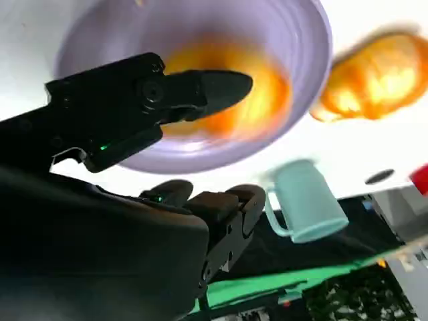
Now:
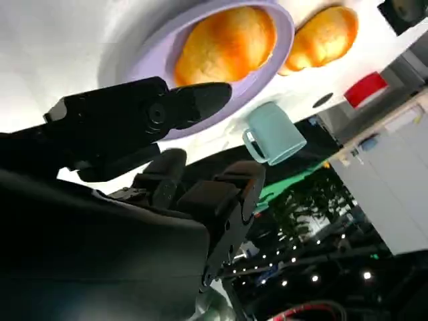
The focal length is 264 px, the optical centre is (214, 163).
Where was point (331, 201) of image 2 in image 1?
[385, 311]
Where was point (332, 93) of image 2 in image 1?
[392, 171]
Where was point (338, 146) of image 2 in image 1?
[399, 242]
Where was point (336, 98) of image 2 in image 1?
[399, 179]
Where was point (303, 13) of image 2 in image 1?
[353, 35]
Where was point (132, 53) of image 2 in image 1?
[92, 31]
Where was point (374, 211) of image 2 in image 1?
out of view
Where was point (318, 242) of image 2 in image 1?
out of view
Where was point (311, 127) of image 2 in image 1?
[365, 212]
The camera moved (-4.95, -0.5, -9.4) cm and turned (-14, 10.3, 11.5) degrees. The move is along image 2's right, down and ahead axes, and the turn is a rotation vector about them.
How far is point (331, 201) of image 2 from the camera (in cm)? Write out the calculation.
Same point in image 1: (385, 311)
Lens distortion: small
Without the rotation = (385, 311) rotated by (14, -10.3, -11.5) degrees = (329, 201)
Shift in x = 329 - 331 = -2 px, too small to triangulate
Depth ≈ 389.3 cm
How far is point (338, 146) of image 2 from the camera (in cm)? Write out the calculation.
Same point in image 1: (399, 242)
Lens distortion: small
Without the rotation = (399, 242) rotated by (14, -10.3, -11.5) degrees = (336, 142)
Shift in y = 142 - 146 = -4 px, too small to triangulate
Depth ≈ 113.4 cm
